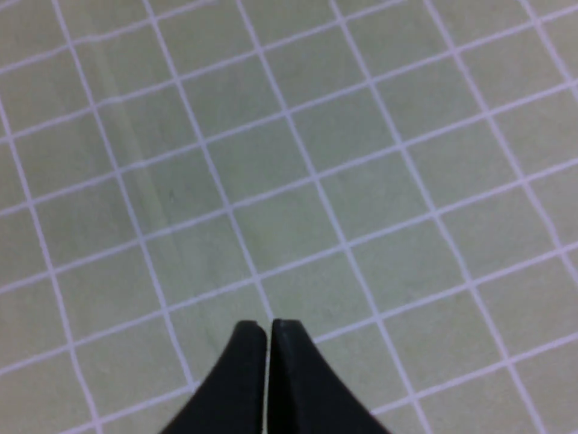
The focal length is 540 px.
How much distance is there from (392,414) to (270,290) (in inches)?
3.15

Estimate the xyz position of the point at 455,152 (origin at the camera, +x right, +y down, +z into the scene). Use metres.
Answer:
(0.084, -0.033, 0.283)

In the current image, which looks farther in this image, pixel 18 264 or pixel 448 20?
pixel 448 20

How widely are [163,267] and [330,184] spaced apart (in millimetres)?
94

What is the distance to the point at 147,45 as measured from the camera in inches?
11.54

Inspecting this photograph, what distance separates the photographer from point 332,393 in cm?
8.5

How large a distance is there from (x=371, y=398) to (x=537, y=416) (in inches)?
2.94

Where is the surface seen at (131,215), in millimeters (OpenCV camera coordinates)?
(-80, -1, 272)

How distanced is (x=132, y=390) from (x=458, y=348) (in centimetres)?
15.5

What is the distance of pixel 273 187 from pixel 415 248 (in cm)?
7.6

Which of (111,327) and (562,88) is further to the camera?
(562,88)

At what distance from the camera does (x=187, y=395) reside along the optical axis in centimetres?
25.4

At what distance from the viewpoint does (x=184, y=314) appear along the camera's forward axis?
0.261 m

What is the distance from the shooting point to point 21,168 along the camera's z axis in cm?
27.6

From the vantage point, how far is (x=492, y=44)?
29.8cm

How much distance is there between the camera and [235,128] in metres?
0.284

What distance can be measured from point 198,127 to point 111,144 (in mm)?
47

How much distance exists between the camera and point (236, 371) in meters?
0.091

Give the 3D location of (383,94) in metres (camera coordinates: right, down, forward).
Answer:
(0.049, -0.064, 0.290)

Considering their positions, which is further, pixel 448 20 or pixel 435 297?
pixel 448 20

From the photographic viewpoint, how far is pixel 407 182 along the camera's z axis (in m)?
0.279
